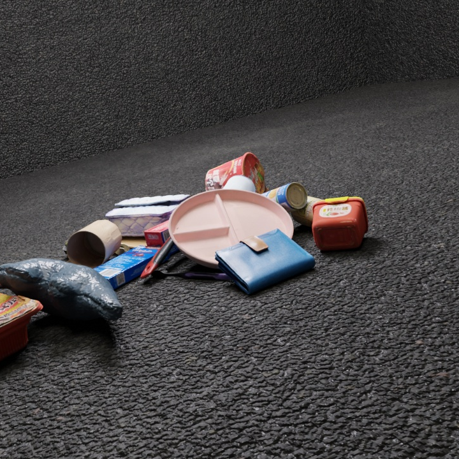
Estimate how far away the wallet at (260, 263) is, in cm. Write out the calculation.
Edges: (215, 256), (315, 263)
True size ≈ 16.4 cm
Size in pixels = √((315 − 215)² + (263 − 256)²) = 100 px
Focal length ≈ 580 px
Depth = focal length × true size ÷ size in pixels = 580 × 16.4 ÷ 100 = 95.1 cm
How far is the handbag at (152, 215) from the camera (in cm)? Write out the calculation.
Edges: (105, 216), (189, 194)
True size ≈ 20.0 cm
Size in pixels = √((189 − 105)² + (216 − 194)²) = 87 px
Depth = focal length × true size ÷ size in pixels = 580 × 20.0 ÷ 87 = 133.3 cm
